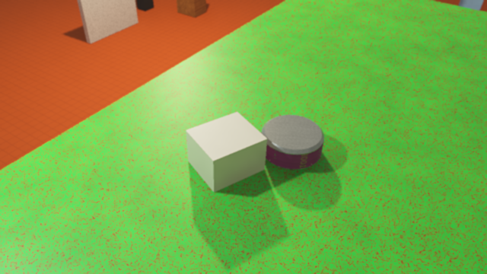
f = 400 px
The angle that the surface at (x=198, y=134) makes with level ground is 0°.
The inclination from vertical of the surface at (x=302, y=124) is 90°.
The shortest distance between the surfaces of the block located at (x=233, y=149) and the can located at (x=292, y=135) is 0.010 m.
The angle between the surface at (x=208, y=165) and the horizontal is 90°.
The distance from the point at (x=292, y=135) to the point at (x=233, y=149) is 0.094 m.
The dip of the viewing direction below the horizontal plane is 38°.
